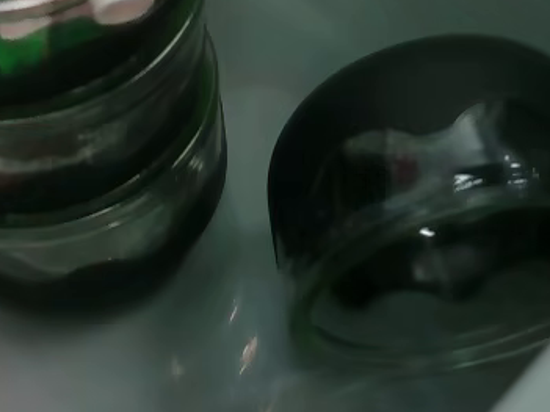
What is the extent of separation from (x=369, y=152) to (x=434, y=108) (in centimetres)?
1.5

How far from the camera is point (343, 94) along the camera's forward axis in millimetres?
185

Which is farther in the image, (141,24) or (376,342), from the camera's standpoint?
(376,342)

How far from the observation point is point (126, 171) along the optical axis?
0.188m

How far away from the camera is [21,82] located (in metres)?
0.153

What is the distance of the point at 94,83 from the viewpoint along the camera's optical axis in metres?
0.160

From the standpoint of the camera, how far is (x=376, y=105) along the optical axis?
0.591 feet

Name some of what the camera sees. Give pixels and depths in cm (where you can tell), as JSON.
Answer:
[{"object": "jar", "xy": [41, 90], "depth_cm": 15.6}, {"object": "dark glass teacup", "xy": [455, 207]}]

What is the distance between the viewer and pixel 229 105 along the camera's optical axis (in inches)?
10.50

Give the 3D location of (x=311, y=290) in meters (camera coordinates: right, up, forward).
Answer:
(0.007, -0.017, 0.187)

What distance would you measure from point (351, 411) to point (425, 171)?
74mm

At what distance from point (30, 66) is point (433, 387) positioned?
0.402 ft

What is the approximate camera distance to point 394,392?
0.732ft

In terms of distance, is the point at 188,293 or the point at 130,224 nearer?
the point at 130,224

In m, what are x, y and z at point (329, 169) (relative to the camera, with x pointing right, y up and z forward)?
(0.010, 0.007, 0.183)

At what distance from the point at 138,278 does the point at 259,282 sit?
33mm

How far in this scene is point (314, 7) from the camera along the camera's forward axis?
0.925 feet

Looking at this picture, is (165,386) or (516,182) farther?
(165,386)
